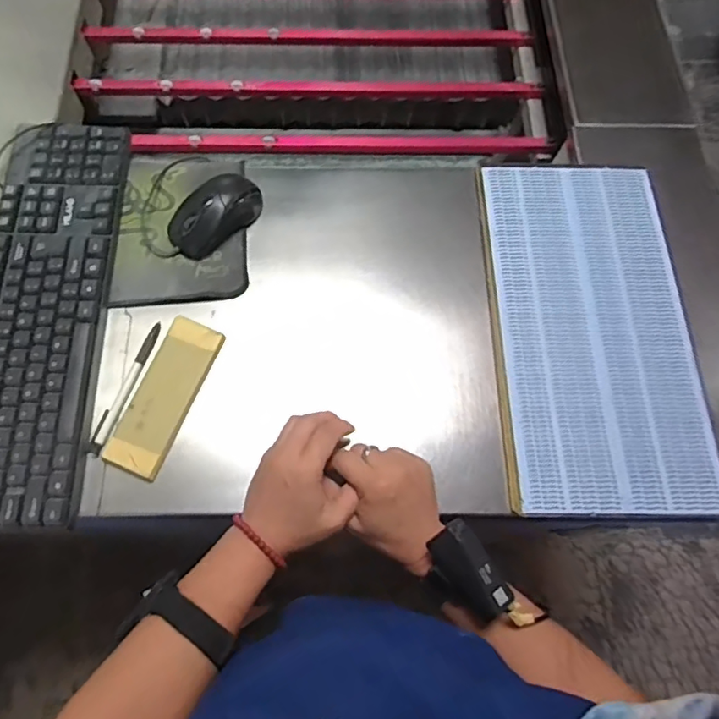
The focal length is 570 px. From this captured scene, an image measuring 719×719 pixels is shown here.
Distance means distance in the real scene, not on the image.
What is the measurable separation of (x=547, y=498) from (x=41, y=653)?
1308 mm

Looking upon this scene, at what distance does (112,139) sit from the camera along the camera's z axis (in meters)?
0.608

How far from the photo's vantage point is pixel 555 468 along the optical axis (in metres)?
0.544

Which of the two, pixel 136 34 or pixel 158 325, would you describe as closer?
pixel 158 325

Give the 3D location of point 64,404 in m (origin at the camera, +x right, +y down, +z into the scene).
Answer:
(-0.272, 0.041, 0.503)

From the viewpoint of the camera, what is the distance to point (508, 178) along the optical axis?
644 millimetres

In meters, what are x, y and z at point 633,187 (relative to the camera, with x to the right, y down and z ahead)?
(0.301, -0.192, 0.657)

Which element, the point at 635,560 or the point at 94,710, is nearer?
the point at 94,710

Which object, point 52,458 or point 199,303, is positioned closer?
point 52,458

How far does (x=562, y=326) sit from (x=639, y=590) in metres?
1.127

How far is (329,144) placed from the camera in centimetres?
78.0

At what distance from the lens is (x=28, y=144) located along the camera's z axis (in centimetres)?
59.4

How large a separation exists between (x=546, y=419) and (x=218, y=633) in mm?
346

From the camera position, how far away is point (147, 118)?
997mm

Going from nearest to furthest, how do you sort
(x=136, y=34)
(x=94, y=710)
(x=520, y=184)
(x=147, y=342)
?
(x=94, y=710), (x=147, y=342), (x=520, y=184), (x=136, y=34)

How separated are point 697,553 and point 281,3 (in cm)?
155.2

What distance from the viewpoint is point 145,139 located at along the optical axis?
2.463 feet

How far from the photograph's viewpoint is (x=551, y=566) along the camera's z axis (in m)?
1.405

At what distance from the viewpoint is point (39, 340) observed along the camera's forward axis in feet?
1.707

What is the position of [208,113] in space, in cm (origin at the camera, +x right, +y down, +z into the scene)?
(-28.0, -45.3, 102.0)

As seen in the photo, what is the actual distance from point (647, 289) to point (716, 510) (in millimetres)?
222

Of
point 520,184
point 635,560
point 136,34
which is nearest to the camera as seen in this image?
point 520,184

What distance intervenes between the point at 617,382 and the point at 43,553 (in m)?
1.314
